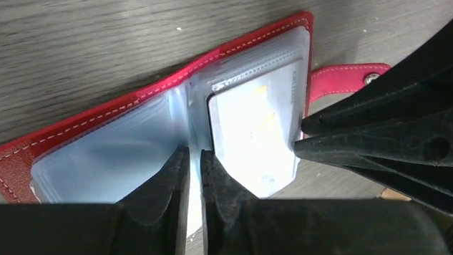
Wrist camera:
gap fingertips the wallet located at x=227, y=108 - 0.030 metres.
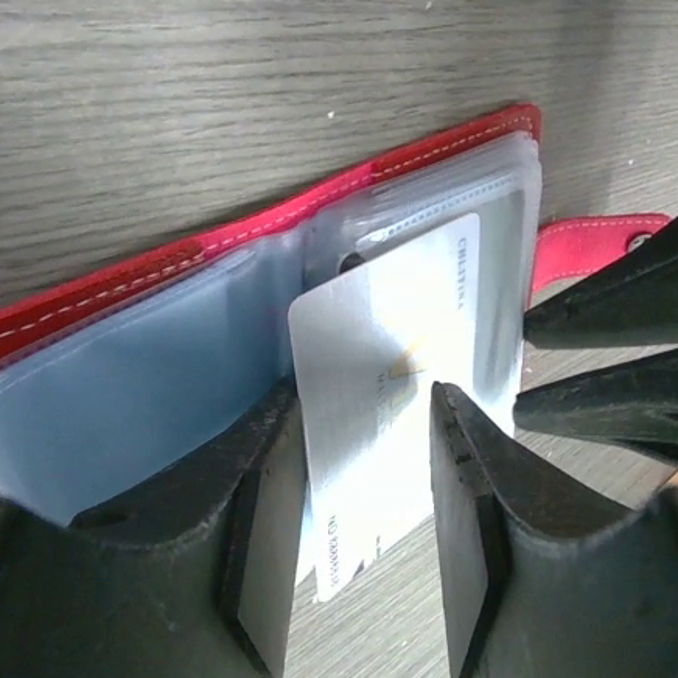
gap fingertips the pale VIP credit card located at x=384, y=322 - 0.018 metres.
